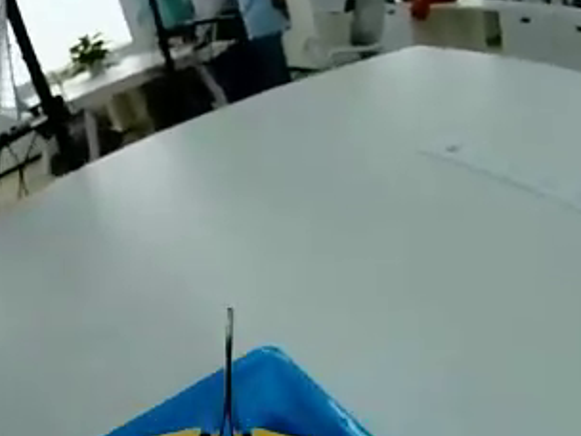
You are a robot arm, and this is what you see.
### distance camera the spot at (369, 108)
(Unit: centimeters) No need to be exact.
60 centimeters

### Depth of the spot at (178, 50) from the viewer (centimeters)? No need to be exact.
202 centimeters

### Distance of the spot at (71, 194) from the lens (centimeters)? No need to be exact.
54 centimeters

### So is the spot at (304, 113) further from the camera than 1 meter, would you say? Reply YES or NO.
NO

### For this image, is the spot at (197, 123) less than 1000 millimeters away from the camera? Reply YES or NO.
YES

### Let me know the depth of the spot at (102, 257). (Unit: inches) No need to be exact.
15 inches

